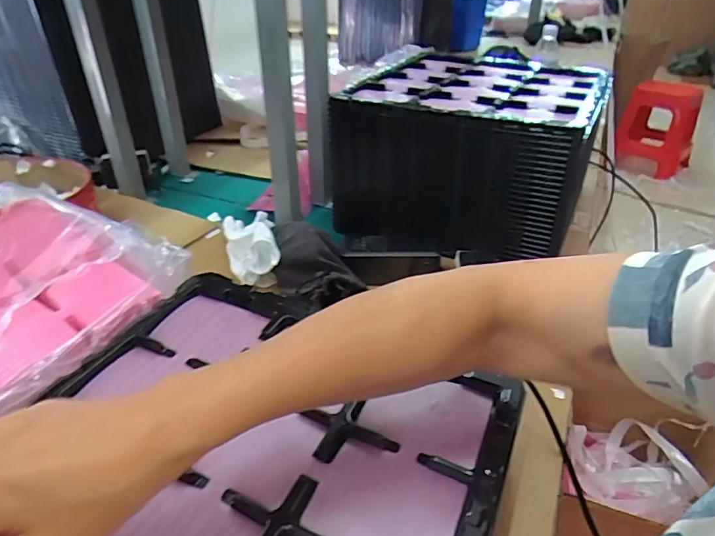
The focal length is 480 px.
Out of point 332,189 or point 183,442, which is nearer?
point 183,442

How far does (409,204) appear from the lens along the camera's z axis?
72.1 cm

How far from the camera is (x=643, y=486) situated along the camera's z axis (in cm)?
72.9

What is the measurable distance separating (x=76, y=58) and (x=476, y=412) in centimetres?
78.5

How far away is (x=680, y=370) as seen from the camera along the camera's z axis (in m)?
0.242

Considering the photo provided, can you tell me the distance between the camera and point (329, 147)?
729 millimetres

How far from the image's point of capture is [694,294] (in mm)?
233

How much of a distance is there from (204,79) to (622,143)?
2.191 meters

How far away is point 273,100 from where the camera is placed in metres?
0.681

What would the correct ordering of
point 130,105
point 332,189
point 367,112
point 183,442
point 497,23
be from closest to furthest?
point 183,442
point 367,112
point 332,189
point 130,105
point 497,23

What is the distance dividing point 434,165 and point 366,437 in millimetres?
423

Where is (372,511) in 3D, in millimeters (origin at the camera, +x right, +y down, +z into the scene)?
(10, 157, 308)

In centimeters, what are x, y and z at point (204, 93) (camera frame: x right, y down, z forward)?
(-35.2, -40.1, 109.1)

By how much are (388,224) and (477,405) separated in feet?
1.410

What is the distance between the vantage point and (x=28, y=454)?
216mm

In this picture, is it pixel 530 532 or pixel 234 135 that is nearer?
pixel 530 532

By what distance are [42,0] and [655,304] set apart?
89.8cm

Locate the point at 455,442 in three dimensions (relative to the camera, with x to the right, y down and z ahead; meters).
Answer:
(0.075, 0.134, 0.366)

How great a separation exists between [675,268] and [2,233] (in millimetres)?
590

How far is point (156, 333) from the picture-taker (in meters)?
0.432

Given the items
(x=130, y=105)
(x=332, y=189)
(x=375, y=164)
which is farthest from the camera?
(x=130, y=105)

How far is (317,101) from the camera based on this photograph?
2.765 ft

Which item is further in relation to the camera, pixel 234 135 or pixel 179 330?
pixel 234 135
